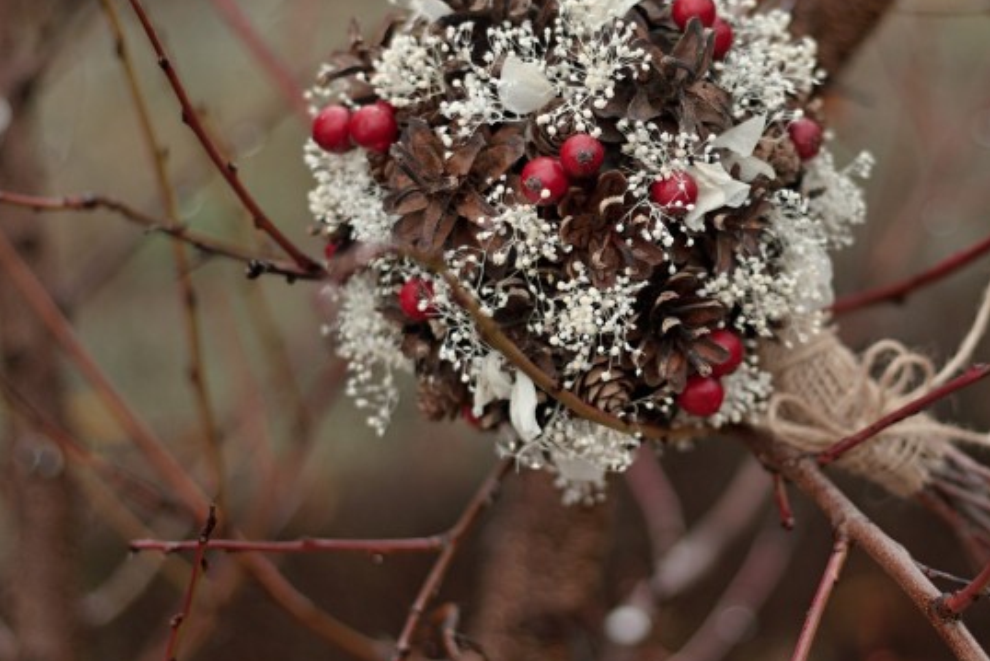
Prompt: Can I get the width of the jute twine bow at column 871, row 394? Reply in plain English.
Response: It's about 2.3 inches across.

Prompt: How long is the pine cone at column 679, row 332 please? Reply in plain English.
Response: About 1.3 inches, I think.

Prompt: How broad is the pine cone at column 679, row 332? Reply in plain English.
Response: 0.9 inches

